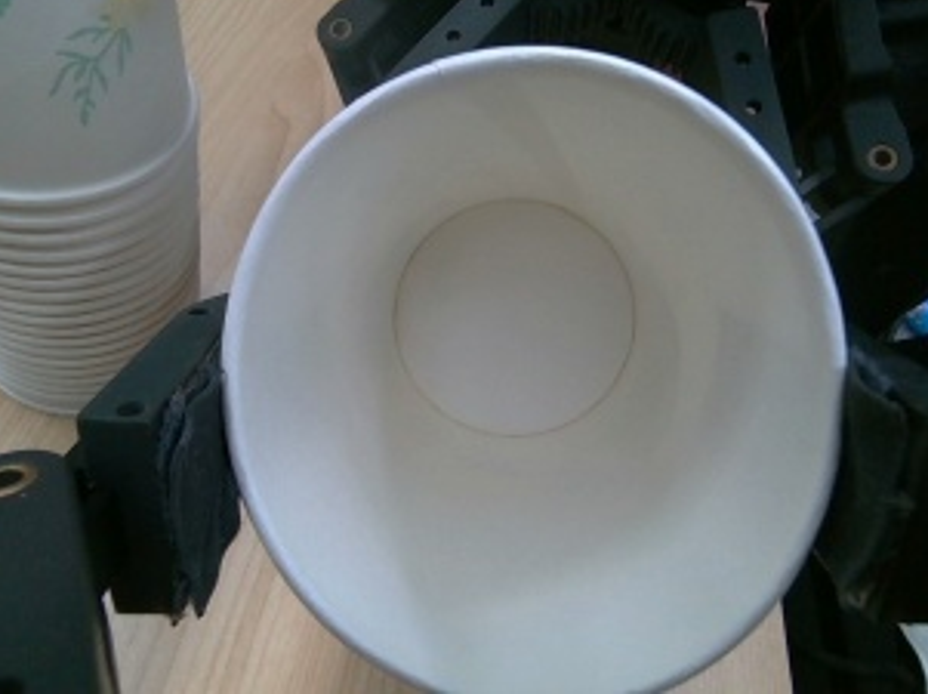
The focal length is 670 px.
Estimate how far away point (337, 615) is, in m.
0.078
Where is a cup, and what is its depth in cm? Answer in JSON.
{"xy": [516, 306], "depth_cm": 13.3}
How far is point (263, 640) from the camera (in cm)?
19.7
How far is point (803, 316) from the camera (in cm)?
8.1
